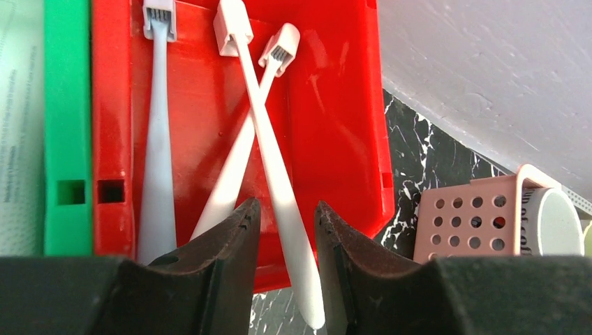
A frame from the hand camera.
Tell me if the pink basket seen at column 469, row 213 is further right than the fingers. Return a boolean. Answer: True
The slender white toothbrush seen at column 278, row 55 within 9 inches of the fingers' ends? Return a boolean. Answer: True
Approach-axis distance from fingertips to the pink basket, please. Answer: 1.4 inches
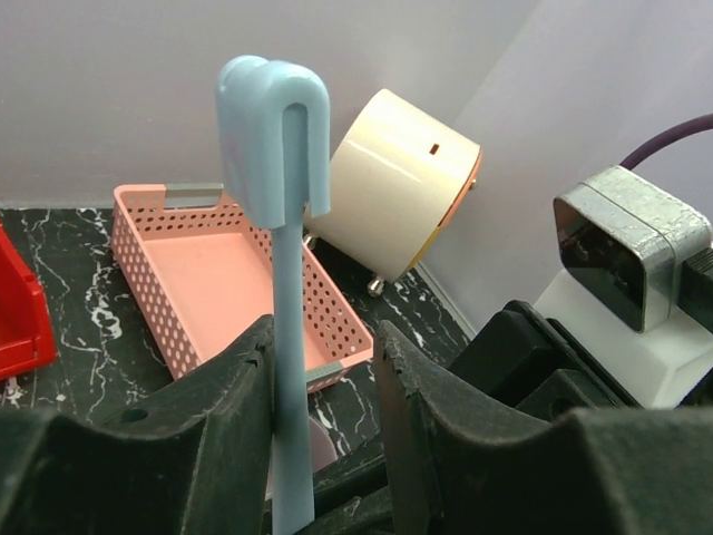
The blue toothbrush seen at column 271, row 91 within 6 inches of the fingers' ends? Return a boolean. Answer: True
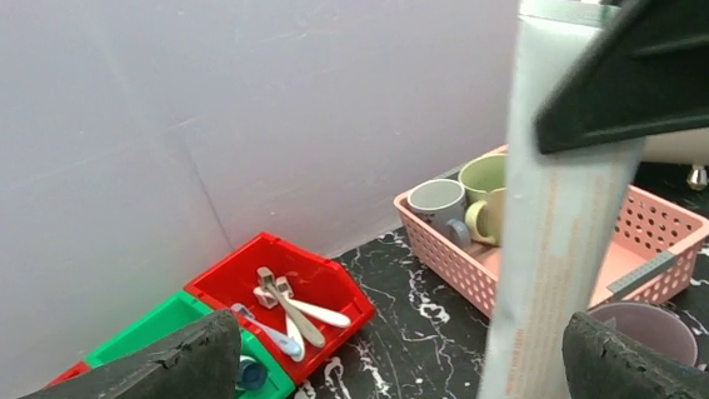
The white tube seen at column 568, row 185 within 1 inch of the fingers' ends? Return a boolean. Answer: False
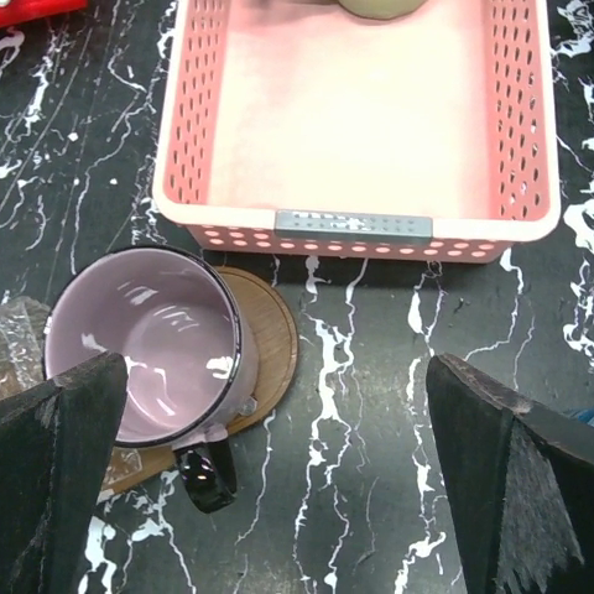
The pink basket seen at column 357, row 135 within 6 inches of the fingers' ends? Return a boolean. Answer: False
